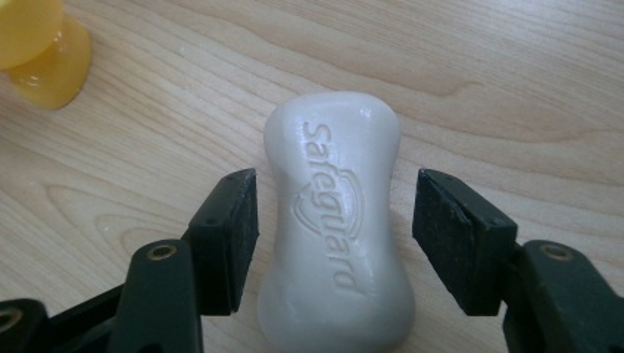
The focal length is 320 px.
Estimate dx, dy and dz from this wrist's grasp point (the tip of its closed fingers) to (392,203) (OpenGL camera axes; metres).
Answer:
(0.024, -0.002, -0.016)

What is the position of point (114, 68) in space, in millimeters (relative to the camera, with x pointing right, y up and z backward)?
(-97, 54, -157)

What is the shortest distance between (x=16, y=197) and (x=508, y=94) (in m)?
0.222

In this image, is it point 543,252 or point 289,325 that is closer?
point 543,252

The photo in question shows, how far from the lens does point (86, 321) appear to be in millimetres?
62

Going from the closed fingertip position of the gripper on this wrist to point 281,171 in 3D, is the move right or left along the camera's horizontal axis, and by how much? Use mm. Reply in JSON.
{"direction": "left", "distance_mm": 19}

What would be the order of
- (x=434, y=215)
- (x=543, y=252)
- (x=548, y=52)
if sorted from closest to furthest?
(x=543, y=252) < (x=434, y=215) < (x=548, y=52)

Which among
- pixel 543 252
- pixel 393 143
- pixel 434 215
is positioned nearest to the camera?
pixel 543 252

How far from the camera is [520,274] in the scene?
0.064 m

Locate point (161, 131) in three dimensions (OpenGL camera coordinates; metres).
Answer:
(-0.068, 0.021, -0.146)

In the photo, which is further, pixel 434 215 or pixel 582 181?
pixel 582 181

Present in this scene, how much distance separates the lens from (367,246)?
97 millimetres

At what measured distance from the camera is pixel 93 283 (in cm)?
13.0

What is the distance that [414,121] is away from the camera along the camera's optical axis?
5.37 inches

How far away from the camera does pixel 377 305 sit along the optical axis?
0.309ft

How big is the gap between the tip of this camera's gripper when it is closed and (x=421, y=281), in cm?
4.6

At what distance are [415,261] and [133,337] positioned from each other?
100 mm

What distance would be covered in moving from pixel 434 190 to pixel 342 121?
0.126ft

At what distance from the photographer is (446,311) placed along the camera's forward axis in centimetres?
11.6

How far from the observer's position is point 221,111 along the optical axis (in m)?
0.146

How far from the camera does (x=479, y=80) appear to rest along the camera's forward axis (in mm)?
139

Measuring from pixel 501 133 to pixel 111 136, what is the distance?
17.3cm

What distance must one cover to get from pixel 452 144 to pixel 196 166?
11.0 cm

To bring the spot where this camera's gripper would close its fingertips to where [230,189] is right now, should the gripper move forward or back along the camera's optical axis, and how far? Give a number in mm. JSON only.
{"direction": "back", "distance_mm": 25}

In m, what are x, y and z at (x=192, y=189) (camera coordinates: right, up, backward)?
(-0.051, -0.005, -0.137)

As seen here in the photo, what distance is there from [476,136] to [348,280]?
0.084 meters

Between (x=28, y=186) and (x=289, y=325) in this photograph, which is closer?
(x=289, y=325)
